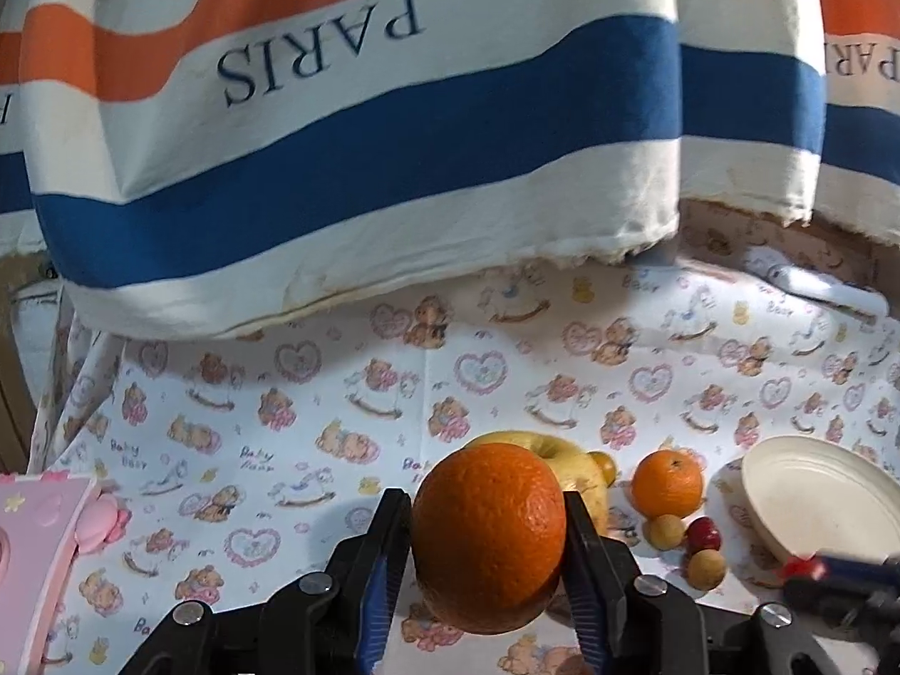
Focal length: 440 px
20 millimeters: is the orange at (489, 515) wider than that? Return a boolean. True
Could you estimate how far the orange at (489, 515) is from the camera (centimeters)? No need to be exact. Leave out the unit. 9
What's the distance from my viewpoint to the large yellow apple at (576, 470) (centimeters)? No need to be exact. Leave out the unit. 20
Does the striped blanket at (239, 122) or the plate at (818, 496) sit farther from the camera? plate
